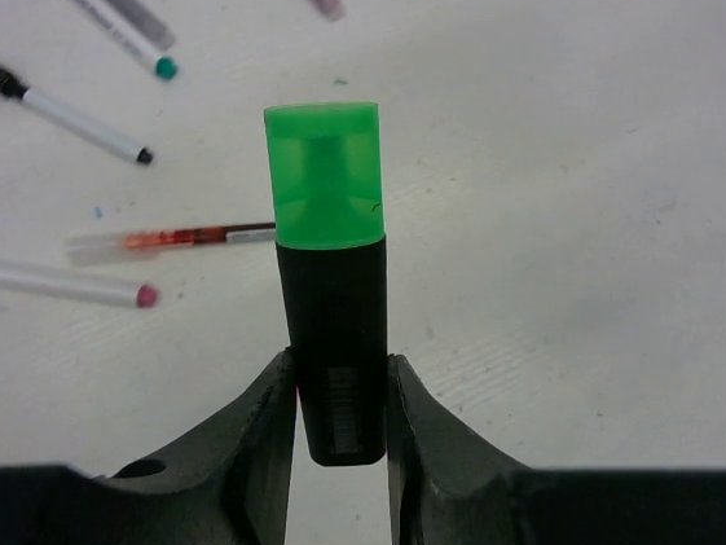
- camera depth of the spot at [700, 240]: 345 millimeters
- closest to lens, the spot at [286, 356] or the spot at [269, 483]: The spot at [269, 483]
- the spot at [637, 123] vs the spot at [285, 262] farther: The spot at [637, 123]
